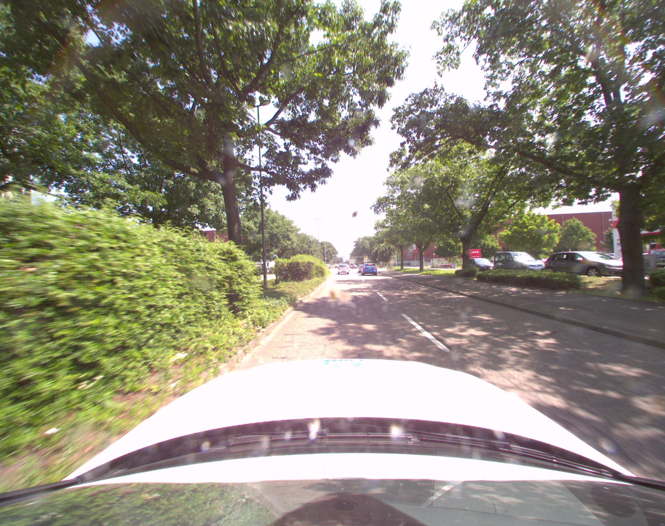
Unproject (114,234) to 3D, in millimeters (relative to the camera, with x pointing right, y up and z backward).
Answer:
(-2392, 305, -2860)

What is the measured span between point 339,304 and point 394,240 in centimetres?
3438

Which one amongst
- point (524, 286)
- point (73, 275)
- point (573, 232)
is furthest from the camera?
point (573, 232)

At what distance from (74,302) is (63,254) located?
1.46 ft

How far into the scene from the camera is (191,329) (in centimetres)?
414

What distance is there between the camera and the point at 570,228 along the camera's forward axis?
54315mm

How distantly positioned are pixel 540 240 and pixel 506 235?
3237mm

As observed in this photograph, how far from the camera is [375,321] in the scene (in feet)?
21.6

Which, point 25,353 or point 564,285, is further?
point 564,285

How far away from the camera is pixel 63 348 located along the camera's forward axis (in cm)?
229

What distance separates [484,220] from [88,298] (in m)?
20.4

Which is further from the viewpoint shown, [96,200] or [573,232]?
[573,232]

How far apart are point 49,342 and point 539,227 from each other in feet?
120

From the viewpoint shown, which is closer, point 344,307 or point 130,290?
point 130,290

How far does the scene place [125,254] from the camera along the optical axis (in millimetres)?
2893

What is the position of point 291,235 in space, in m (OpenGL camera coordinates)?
(-9.68, 6.49, -61.32)

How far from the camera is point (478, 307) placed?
8.15 meters

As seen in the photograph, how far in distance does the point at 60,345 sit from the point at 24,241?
38.1 inches

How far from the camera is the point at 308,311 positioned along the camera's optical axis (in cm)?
808

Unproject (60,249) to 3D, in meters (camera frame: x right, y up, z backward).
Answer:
(-2.51, 0.12, -2.42)

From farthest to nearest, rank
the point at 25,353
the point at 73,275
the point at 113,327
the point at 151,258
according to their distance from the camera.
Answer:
1. the point at 151,258
2. the point at 113,327
3. the point at 73,275
4. the point at 25,353

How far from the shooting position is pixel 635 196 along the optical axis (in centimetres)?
809

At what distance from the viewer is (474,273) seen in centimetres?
1809
